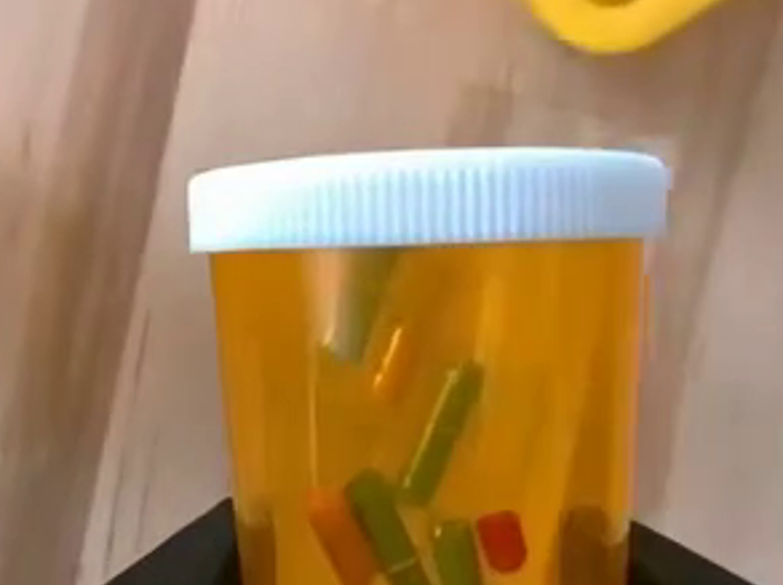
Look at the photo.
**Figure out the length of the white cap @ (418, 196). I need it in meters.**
0.043

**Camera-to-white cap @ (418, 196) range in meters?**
0.071

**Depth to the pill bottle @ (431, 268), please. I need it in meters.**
0.074

